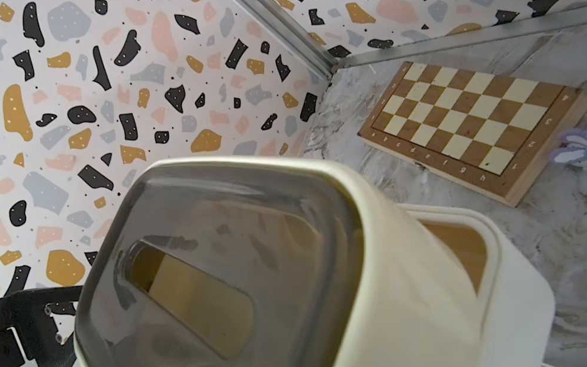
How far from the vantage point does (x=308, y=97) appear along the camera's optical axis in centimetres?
85.8

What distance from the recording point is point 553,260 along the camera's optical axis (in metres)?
0.43

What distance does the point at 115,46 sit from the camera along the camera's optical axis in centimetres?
61.5

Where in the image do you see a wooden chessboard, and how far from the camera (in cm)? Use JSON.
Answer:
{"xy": [468, 122], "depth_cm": 52.3}

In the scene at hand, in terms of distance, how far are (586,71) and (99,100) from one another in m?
0.63

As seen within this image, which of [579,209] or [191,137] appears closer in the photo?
[579,209]

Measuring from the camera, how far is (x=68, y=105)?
1.908ft

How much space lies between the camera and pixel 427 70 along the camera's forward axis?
0.60m

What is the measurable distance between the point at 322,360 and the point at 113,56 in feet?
2.11

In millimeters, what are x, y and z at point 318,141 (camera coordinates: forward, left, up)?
(759, -39, 69)

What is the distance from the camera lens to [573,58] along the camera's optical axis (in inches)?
20.07

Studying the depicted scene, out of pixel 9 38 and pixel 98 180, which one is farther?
pixel 98 180

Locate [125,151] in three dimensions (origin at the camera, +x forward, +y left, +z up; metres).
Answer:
(0.641, 0.285, 0.051)

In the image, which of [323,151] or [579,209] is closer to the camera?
[579,209]

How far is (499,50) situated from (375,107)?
6.28 inches

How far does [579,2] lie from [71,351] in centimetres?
64.2

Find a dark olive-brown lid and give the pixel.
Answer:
(247, 349)

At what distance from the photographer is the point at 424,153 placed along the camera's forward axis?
54.5 cm

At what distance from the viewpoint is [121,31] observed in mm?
619
